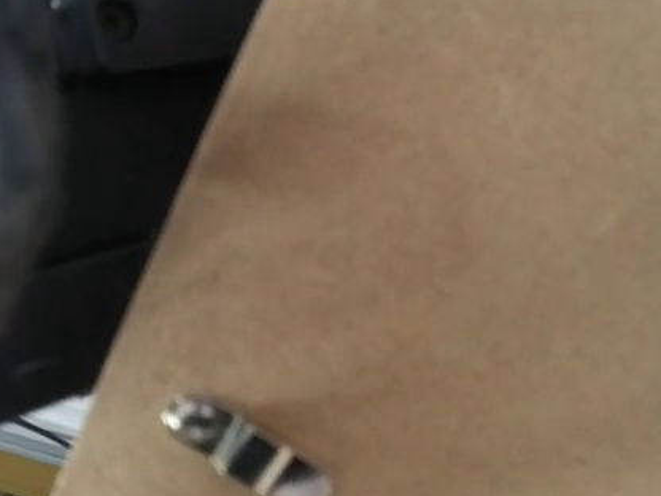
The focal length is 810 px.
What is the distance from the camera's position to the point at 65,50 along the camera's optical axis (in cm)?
13.1

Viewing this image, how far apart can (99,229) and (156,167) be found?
0.015 metres

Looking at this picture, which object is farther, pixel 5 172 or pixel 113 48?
pixel 113 48

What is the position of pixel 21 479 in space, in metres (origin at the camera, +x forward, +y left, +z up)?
(1.758, 0.715, -0.535)

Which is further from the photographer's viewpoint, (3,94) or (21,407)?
(21,407)

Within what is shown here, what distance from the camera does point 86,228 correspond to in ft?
0.415

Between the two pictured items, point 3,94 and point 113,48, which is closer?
point 3,94

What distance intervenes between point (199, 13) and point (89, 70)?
0.022 m

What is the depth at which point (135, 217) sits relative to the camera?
0.435 feet

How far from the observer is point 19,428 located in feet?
2.612

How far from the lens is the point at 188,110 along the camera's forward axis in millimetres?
140

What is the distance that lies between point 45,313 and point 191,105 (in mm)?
47

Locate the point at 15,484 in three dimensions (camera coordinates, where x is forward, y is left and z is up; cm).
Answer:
(174.2, 72.5, -54.2)

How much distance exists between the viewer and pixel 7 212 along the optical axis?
0.044m

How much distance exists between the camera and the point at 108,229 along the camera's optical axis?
12.9 cm

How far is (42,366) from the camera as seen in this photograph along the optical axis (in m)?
0.112

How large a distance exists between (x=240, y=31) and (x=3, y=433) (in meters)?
0.761

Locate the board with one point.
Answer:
(514, 242)
